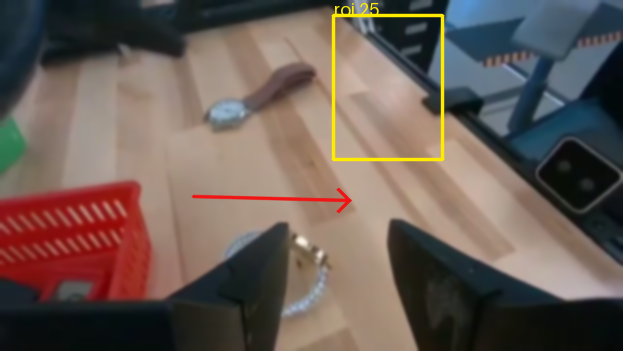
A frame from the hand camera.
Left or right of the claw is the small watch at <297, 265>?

left

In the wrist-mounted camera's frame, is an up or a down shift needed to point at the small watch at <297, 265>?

down

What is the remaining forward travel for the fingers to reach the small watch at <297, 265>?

roughly 3.3 inches

